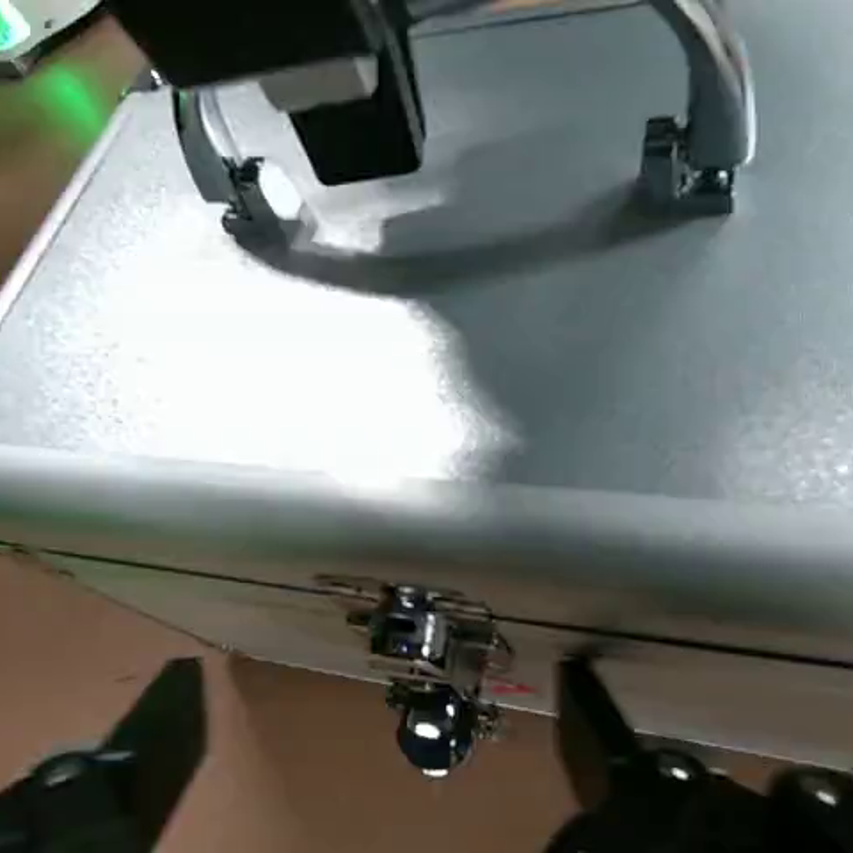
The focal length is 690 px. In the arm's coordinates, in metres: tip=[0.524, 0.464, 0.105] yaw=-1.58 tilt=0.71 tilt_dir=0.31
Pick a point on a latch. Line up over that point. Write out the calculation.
Latch: at (427, 638)
Going straight down, the gripper lands at: (385, 670)
Gap right in the picture ≈ 0.017 m
Gap up in the picture ≈ -0.001 m
Picture right, in the arm's axes = (cos(yaw), sin(yaw)) = (cos(-1.58), sin(-1.58)) = (-0.009, -1.000)
Picture up, in the arm's axes = (-sin(yaw), cos(yaw)) = (1.000, -0.009)
Move = gap right × picture right + gap up × picture up = 0.017 × (-0.009, -1.000) + (-0.001) × (1.000, -0.009) = (-0.001, -0.017) m
New position = tip + move = (0.524, 0.464) + (-0.001, -0.017) = (0.523, 0.447) m
Length of the move = √((-0.001)² + (-0.017)²) = 0.017 m
Lined up to begin with (within 0.02 m)? 0.017 < 0.02, so yes
